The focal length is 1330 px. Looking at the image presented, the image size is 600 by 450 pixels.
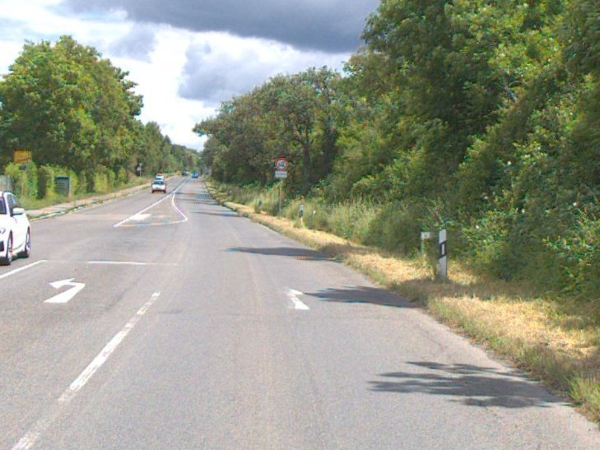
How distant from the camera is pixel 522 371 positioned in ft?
39.5

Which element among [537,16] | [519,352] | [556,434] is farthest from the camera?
[537,16]

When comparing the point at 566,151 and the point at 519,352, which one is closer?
the point at 519,352

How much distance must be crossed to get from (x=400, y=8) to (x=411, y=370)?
2494 centimetres

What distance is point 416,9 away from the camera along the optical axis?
122ft

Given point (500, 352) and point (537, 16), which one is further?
point (537, 16)

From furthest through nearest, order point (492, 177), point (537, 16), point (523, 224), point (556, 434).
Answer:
point (537, 16), point (492, 177), point (523, 224), point (556, 434)

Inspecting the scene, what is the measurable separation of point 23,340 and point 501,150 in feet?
62.9

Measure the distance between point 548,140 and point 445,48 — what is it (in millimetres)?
7006

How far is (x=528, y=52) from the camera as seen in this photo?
34.8 m

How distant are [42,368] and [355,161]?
52.8 m

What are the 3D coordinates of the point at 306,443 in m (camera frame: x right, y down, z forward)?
(0.04, 1.26, 8.09)

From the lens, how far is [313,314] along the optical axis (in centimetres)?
1715

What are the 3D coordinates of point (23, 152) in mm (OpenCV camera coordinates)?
(-15959, -4007, 76785)

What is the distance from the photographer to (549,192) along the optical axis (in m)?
23.1

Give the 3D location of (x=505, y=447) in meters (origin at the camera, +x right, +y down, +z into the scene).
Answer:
(1.25, 1.29, 8.09)

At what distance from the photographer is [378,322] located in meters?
16.4

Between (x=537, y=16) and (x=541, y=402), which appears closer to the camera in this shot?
(x=541, y=402)

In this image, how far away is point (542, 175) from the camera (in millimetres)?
26638

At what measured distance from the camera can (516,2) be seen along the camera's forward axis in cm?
3329

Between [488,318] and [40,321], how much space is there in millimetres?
5134

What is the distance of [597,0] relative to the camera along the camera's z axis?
22.2 m

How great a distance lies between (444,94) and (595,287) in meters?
19.5
